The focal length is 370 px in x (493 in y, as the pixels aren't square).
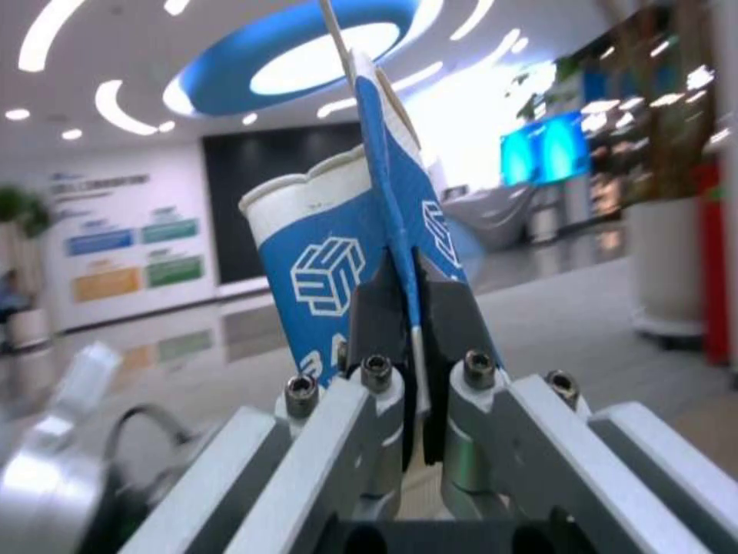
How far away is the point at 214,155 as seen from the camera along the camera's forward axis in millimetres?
5979

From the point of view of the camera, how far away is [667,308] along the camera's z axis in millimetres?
1559

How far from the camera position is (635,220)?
1600 millimetres

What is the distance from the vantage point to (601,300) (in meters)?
2.257

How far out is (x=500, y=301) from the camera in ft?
9.196

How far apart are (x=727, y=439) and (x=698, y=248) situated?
0.763 m

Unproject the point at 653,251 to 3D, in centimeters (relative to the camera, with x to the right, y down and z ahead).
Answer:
(122.5, -8.2, 156.5)

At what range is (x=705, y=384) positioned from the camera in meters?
1.161

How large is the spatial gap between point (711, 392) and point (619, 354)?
392mm

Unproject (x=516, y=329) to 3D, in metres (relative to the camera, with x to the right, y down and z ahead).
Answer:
(0.849, 0.228, 2.108)

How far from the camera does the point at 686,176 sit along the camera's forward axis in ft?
5.041

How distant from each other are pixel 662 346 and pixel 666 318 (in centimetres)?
14.1

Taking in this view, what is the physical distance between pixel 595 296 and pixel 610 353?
0.951m

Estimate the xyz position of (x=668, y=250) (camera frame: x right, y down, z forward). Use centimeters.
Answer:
(124.9, -8.2, 151.7)

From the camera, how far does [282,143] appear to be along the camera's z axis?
6179 millimetres

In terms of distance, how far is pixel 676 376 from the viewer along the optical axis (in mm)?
1251

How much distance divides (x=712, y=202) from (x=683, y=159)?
0.308 m

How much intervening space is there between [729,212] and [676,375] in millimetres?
429
